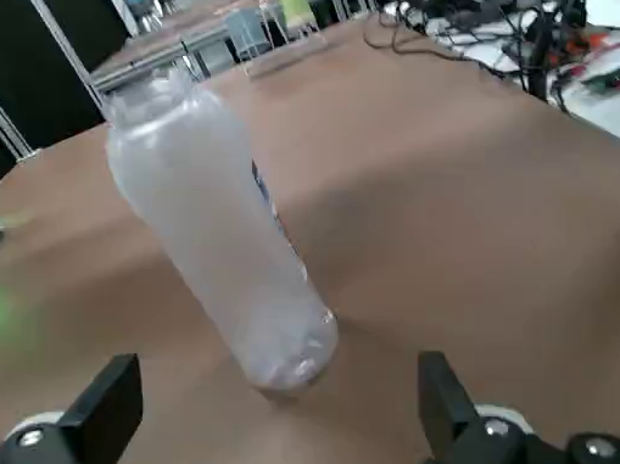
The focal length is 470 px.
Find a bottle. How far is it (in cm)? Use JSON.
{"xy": [179, 154], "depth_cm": 27.3}
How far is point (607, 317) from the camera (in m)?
0.31
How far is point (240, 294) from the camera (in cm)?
32.3
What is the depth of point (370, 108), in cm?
75.7
